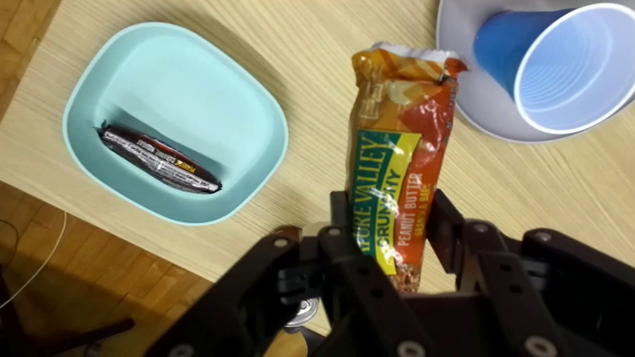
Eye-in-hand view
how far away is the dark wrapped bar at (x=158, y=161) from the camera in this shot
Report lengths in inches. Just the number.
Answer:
14.1
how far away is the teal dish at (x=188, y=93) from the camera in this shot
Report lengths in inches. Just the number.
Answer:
14.0
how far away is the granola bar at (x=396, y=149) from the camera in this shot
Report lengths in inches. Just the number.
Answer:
5.4
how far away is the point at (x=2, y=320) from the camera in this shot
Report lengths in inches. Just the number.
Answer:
50.0
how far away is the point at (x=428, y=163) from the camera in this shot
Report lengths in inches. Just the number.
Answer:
5.5
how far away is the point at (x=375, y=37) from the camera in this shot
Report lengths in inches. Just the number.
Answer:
13.8
